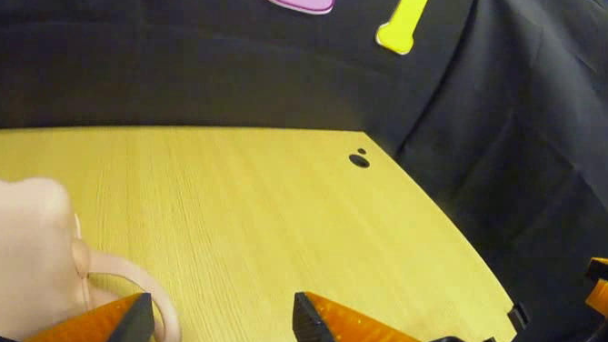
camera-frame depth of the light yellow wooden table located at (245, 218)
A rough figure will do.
16 in, roughly.

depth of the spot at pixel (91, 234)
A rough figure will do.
11 in, roughly.

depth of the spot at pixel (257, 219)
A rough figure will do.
17 in, roughly.

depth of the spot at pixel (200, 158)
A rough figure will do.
19 in, roughly.

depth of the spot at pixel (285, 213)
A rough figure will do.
18 in, roughly.

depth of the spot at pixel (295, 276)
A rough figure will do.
14 in, roughly.

